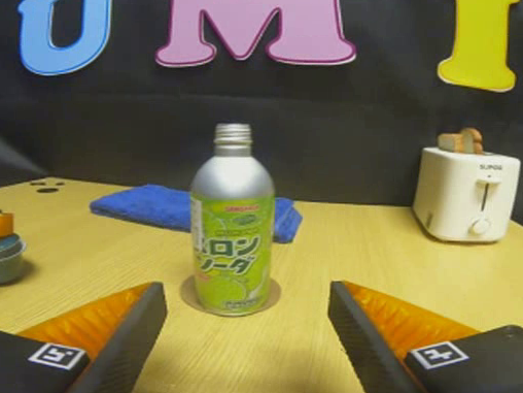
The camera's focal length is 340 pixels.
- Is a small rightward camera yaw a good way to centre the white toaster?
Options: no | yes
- yes
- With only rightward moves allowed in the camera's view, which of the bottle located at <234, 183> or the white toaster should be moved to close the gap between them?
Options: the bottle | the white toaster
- the bottle
